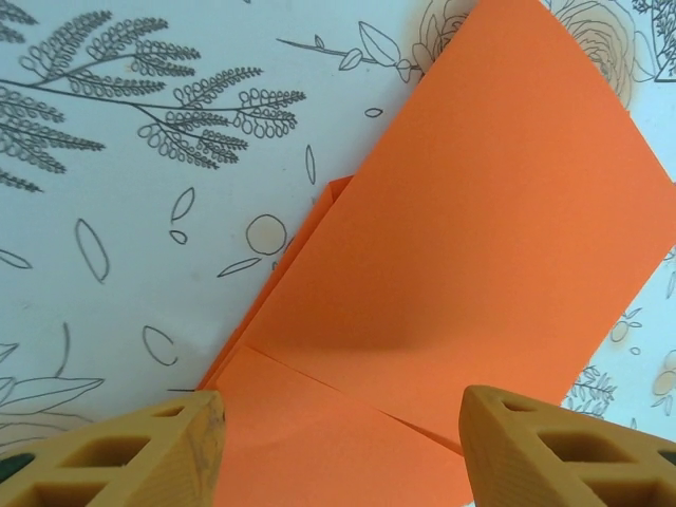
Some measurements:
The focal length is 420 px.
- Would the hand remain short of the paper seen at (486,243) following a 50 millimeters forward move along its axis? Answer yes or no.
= no
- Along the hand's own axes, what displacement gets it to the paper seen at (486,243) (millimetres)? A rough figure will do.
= right 38 / up 27 / forward 31
